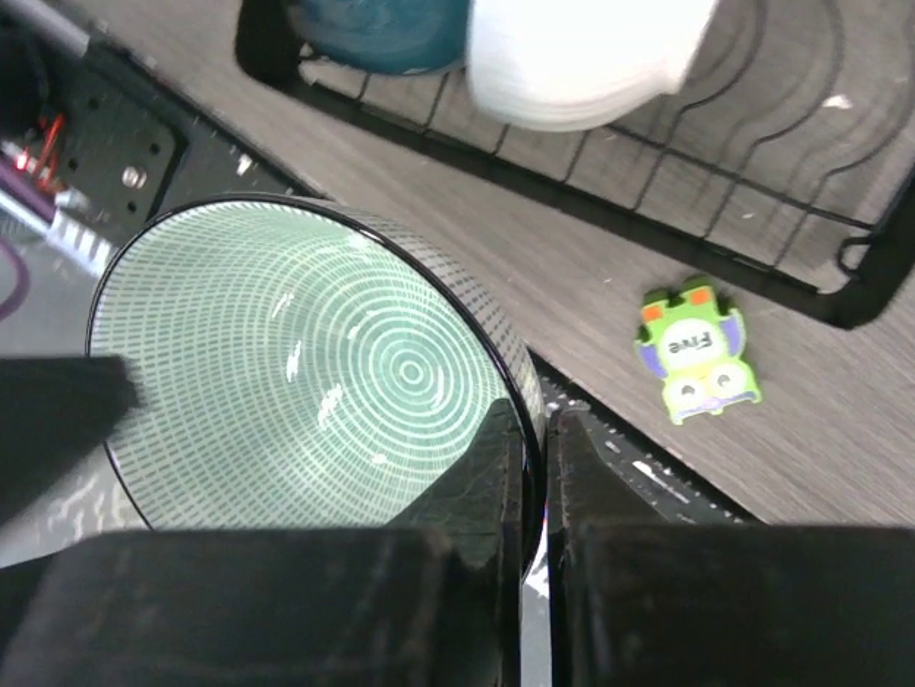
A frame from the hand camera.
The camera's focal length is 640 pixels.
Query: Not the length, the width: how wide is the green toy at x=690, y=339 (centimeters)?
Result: about 5.1cm
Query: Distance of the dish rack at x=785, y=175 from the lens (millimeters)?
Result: about 302mm
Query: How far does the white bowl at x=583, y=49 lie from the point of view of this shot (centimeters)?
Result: about 19.5cm
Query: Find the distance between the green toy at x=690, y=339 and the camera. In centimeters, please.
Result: about 32.0cm
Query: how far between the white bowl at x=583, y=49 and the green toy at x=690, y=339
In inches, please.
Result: about 6.5in
